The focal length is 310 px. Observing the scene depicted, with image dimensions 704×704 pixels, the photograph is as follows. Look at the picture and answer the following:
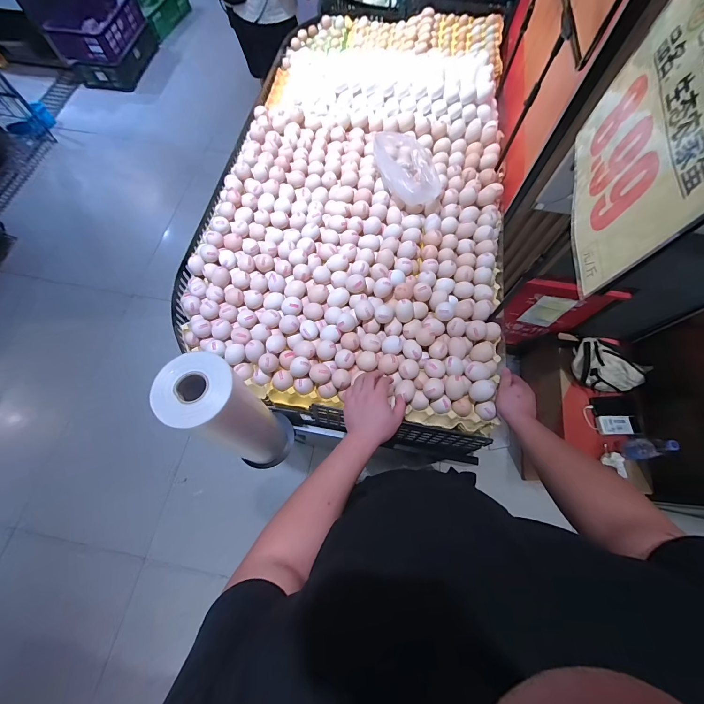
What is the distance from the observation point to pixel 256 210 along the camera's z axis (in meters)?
0.858

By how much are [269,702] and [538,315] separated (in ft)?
4.809

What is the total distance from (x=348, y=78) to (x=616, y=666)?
5.851ft

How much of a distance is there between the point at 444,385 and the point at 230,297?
535 mm

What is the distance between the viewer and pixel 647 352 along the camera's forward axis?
1.292 metres

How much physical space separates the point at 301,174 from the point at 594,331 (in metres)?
1.316

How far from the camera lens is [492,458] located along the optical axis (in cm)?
159.4

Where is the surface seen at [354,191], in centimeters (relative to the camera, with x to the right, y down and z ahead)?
(0.7, -44.3, 86.8)

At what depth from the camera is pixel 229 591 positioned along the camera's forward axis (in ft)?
1.244

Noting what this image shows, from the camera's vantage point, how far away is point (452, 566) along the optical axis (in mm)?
401

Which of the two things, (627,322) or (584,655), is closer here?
(584,655)

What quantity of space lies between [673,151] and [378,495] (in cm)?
51.5

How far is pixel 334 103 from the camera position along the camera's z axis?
3.293ft

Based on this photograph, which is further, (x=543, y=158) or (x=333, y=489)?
(x=543, y=158)

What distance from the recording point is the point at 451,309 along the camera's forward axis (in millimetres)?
700

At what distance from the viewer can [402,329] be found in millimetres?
725

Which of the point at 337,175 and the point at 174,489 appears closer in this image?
the point at 337,175

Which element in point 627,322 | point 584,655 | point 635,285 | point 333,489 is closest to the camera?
point 333,489

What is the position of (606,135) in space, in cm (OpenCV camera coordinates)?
(33.5, -28.4, 41.4)

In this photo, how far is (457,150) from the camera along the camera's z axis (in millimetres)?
937

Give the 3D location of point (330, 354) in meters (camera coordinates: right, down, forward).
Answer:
(-0.048, 0.006, 0.698)

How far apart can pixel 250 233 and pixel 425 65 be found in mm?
779

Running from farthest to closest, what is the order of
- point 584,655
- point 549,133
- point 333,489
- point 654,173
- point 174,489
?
point 174,489 > point 584,655 > point 549,133 > point 333,489 > point 654,173
